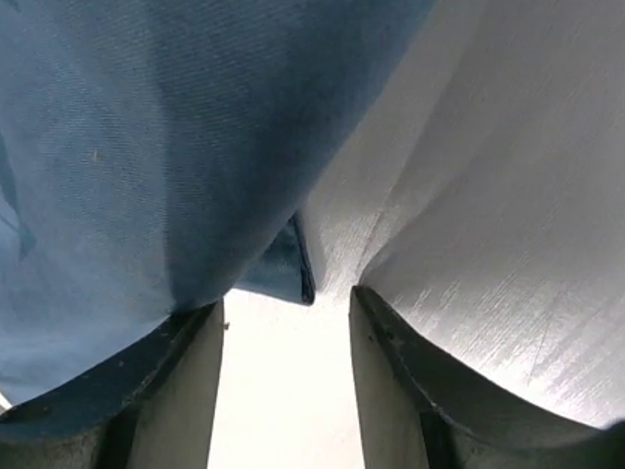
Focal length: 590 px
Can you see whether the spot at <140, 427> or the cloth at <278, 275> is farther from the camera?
cloth at <278, 275>
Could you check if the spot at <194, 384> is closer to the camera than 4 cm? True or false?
False
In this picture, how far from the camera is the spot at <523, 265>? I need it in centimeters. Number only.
11.4
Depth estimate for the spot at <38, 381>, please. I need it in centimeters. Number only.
22.2
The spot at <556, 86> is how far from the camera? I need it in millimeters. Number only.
92
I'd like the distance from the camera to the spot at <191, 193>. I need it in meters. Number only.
0.118
